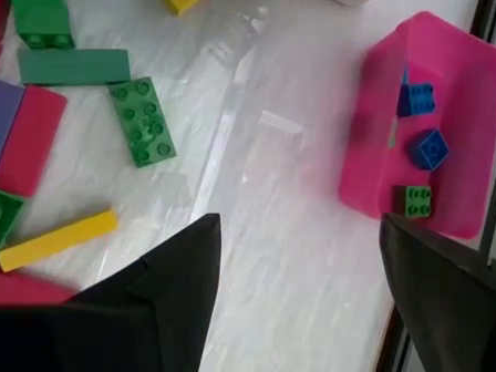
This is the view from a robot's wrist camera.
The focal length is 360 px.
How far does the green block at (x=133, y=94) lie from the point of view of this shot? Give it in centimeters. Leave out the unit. 26.8
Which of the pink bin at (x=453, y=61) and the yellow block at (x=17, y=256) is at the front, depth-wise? yellow block
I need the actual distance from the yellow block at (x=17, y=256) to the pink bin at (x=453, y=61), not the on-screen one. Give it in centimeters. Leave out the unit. 41.8
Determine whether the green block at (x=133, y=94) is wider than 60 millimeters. Nope.
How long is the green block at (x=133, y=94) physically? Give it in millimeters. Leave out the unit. 63
